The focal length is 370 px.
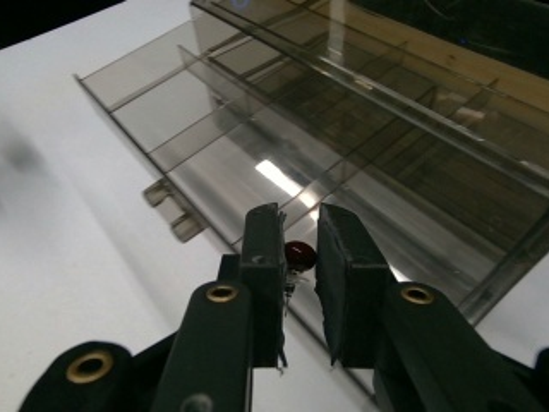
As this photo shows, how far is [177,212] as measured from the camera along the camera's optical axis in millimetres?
158

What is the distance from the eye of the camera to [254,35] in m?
0.202

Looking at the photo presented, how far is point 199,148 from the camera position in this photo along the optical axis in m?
0.301

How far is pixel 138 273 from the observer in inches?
9.26

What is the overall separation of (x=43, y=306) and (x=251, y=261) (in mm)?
210

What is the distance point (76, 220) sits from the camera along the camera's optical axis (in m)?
0.265

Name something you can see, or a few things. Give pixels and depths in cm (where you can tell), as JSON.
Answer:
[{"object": "small dark red bead", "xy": [301, 254], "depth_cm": 9.5}, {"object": "box", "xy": [376, 162]}]

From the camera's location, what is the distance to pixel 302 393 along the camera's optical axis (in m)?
0.187

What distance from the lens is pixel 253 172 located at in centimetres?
28.1

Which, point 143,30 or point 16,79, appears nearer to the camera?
point 16,79

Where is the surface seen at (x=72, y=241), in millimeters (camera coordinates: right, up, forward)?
(-141, -25, 254)

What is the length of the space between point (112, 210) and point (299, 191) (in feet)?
0.451

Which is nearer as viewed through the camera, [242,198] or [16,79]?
[242,198]

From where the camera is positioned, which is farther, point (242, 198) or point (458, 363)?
point (242, 198)

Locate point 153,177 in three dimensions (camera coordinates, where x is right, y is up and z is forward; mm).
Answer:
(-94, 22, 286)

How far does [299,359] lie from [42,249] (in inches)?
7.50

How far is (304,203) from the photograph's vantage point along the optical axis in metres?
0.260

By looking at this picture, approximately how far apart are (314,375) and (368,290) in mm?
137
